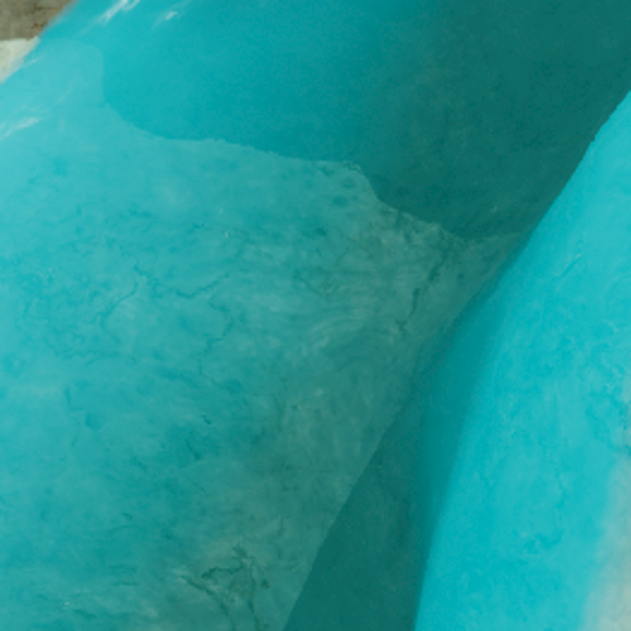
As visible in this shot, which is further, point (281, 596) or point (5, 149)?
point (5, 149)

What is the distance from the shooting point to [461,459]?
761 cm

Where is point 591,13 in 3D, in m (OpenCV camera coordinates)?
(5.20, -5.76, 13.29)

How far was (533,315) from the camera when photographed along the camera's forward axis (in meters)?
6.79

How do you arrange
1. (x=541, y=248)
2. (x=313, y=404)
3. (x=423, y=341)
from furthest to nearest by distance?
1. (x=313, y=404)
2. (x=423, y=341)
3. (x=541, y=248)

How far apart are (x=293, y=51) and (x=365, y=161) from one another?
105 inches

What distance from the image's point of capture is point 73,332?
13.0 metres

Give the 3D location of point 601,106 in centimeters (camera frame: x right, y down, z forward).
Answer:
(493, -361, 1232)

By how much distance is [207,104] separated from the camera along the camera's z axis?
14.2m

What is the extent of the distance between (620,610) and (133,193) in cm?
1097

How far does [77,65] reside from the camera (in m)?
14.4

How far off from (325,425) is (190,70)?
6.87m

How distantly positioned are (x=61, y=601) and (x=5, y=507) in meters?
1.57

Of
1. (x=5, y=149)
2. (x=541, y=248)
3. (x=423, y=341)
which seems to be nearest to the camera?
(x=541, y=248)

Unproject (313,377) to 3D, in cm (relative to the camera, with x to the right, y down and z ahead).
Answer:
(7, 93, 1298)

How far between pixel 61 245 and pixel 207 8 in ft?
16.4

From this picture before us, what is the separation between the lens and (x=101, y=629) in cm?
1308

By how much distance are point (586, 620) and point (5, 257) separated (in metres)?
11.1

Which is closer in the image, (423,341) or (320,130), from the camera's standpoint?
(423,341)

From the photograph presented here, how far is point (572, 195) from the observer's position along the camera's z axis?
7324mm

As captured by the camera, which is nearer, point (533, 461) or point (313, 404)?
point (533, 461)

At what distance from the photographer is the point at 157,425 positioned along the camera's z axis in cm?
1296

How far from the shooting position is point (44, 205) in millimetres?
13748
